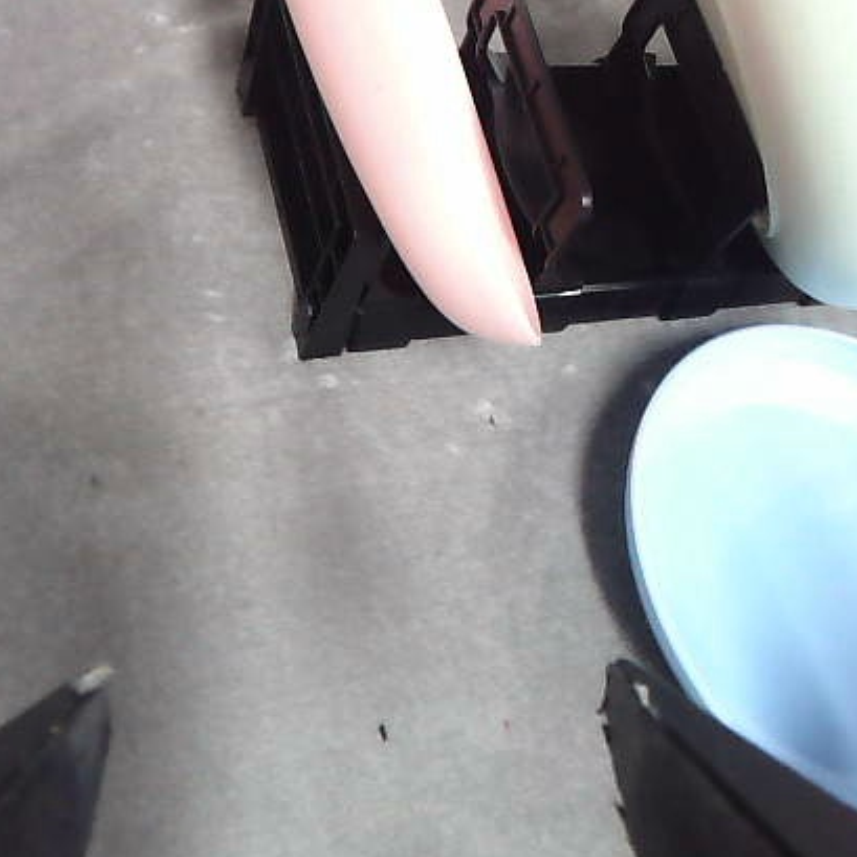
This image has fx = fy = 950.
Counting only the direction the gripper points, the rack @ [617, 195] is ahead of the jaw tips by 30 cm.
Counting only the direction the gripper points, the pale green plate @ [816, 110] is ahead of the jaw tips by 18 cm.
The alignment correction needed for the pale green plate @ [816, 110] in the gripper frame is 13 cm right and 7 cm up.
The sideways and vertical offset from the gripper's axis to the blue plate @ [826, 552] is 18 cm right and 9 cm down.
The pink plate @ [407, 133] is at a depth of 24 cm.
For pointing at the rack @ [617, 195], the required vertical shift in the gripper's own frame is up.
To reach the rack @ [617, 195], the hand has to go right.
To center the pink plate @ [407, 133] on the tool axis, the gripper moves 1 cm right and 7 cm up.
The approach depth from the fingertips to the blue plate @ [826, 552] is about 24 cm.
